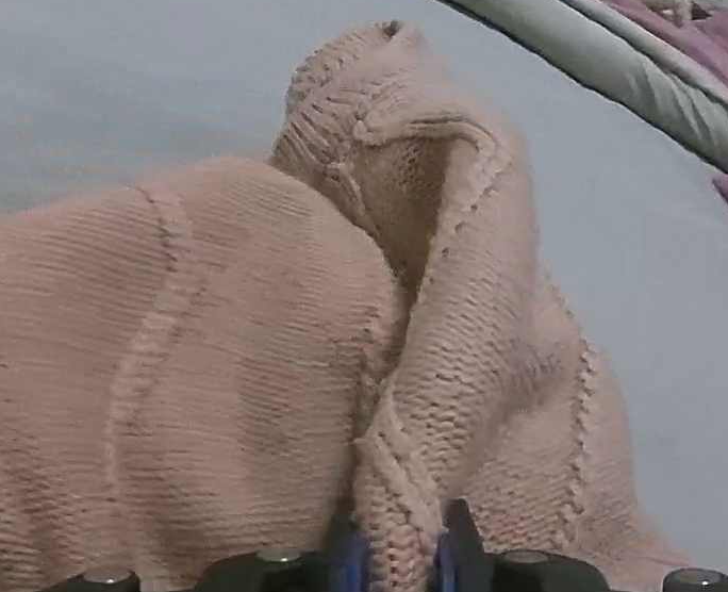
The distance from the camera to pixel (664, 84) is 0.975m.
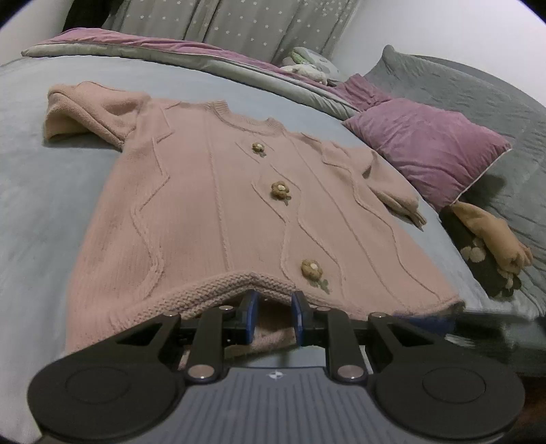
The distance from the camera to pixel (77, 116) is 0.225m.
